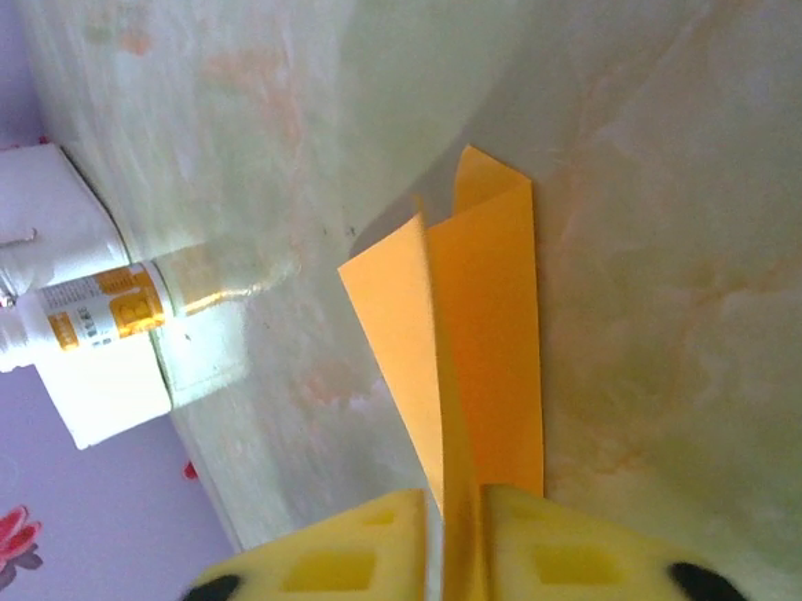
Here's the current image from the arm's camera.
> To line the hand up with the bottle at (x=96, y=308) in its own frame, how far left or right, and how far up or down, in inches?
left 9.3, then down 3.2
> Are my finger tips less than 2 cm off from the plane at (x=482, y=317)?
nope
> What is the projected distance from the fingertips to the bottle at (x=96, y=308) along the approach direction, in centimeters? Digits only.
25.5
